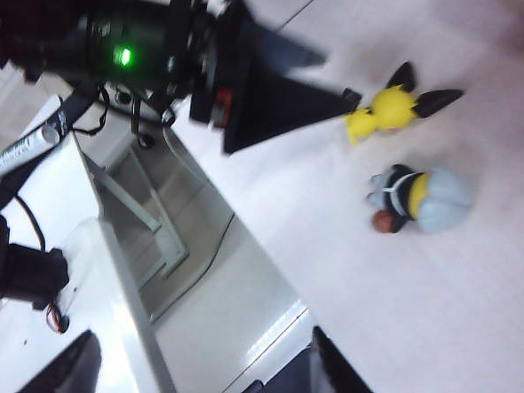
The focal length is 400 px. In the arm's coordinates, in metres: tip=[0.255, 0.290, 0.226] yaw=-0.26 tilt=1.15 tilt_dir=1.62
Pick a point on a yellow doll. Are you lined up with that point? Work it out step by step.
Yellow doll: pixel (394, 108)
Going straight down, the gripper lands at: (417, 380)
Gap right in the image ~ 0.023 m, after correcting for the viewing angle (in raw pixels, the point is left of the landing spot)
Gap up in the image ~ 0.167 m
Image right, in the arm's axes = (cos(yaw), sin(yaw)) = (cos(-0.26), sin(-0.26)) = (0.966, -0.257)
Image up, in the arm's axes = (-sin(yaw), cos(yaw)) = (0.257, 0.966)
Move = gap right * image right + gap up * image up = 0.023 * (0.966, -0.257) + 0.167 * (0.257, 0.966) = (0.065, 0.155) m
New position = tip + move = (0.255, 0.290) + (0.065, 0.155) = (0.320, 0.445) m
Length of the move = sqrt(0.065**2 + 0.155**2) = 0.168 m
Lined up (within 0.02 m)? 0.168 >= 0.02, so no
